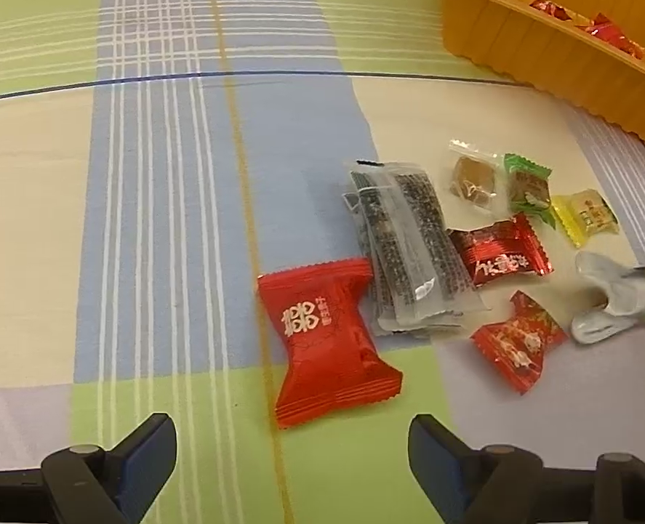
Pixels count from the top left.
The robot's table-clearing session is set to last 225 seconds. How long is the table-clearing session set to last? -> 225 seconds
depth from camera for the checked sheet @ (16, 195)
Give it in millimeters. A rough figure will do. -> 231
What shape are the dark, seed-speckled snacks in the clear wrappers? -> They are long, flat bars.
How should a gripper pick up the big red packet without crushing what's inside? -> Grip its sides gently
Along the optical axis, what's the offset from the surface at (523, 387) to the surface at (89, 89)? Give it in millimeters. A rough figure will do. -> 61
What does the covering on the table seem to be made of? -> Woven fabric
